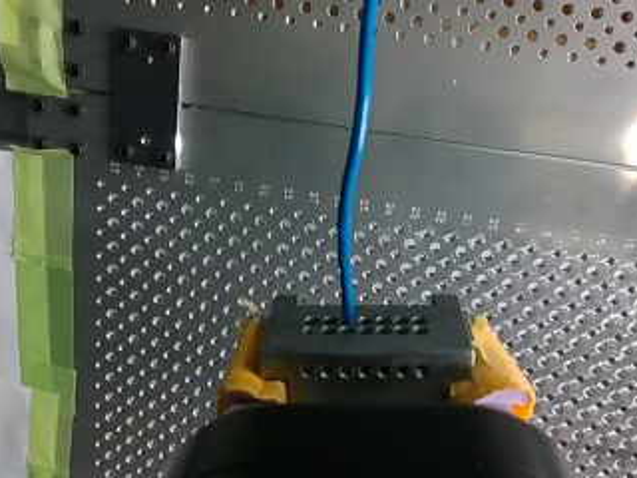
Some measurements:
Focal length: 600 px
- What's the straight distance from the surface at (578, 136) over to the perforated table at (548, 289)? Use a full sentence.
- In the real scene, the surface at (578, 136) and the perforated table at (548, 289) are separated by 4.6 inches, point to point.
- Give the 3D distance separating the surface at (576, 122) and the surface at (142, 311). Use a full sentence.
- The estimated distance from the surface at (142, 311) to the surface at (576, 122) is 14.8 inches.
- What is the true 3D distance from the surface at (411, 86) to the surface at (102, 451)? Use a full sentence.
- A string stretched from the surface at (411, 86) to the surface at (102, 451) would measure 16.6 inches.
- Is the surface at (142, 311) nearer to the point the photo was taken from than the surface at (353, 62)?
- No
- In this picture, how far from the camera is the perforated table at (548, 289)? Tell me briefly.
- The perforated table at (548, 289) sits 17.9 inches from the camera.
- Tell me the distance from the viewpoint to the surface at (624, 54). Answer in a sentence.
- The distance from the camera to the surface at (624, 54) comes out to 16.0 inches.
